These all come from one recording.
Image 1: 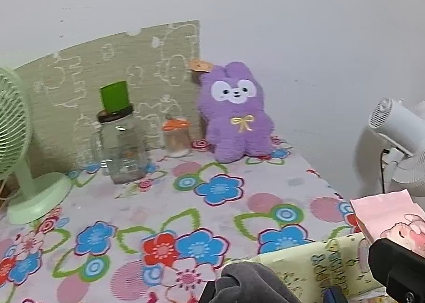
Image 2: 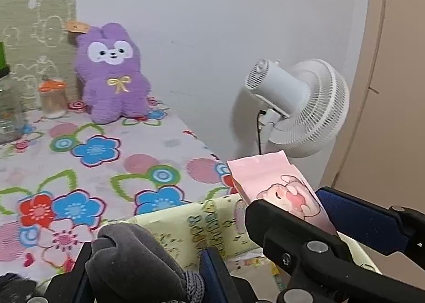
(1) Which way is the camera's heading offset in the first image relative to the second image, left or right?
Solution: left
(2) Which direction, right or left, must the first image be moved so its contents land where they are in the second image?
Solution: left
